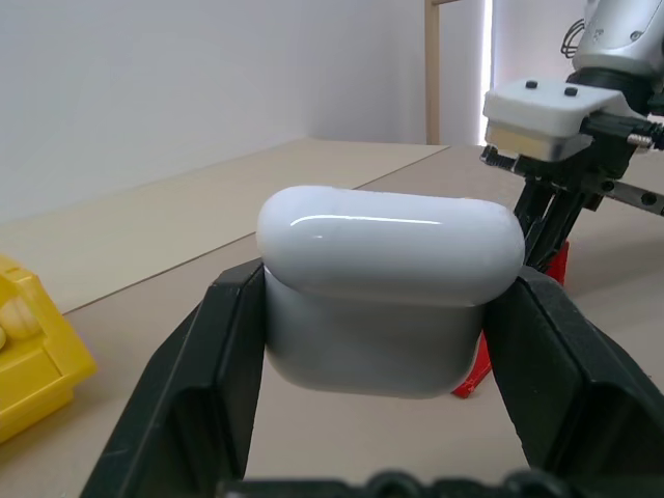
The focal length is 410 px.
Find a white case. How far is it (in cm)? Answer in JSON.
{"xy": [389, 285], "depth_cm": 7.6}
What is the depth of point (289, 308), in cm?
8.6
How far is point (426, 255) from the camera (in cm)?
7.4
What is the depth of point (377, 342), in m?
0.088
